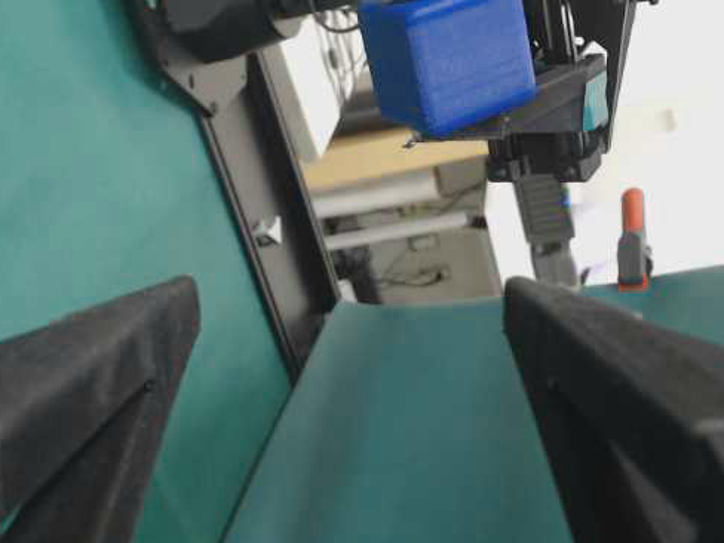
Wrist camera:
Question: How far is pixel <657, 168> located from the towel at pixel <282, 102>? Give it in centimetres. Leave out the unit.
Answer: Towel not visible

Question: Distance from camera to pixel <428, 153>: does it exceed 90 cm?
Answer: Yep

